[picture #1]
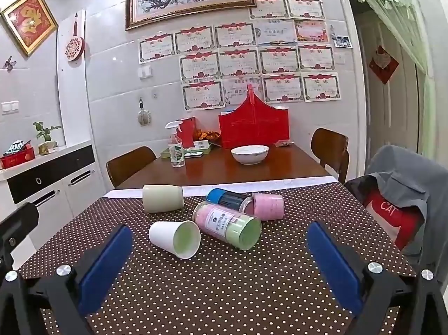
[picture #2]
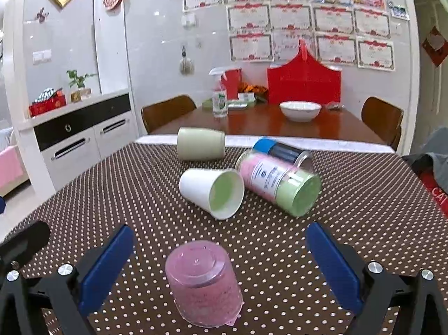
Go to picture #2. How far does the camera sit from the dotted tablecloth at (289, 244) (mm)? 259 mm
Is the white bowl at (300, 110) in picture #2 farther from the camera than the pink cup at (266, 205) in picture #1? yes
